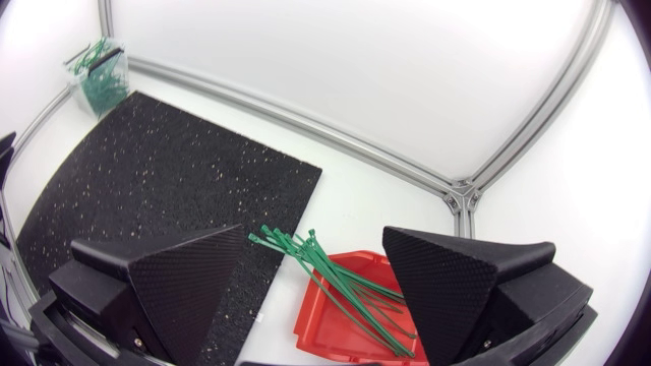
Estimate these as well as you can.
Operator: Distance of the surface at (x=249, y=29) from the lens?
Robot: 17 inches.
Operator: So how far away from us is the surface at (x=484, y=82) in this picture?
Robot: 13 inches.
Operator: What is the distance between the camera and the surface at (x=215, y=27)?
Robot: 18 inches.
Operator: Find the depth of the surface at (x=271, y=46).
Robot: 18 inches.
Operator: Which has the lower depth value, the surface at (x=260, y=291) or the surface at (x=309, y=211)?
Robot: The surface at (x=260, y=291).
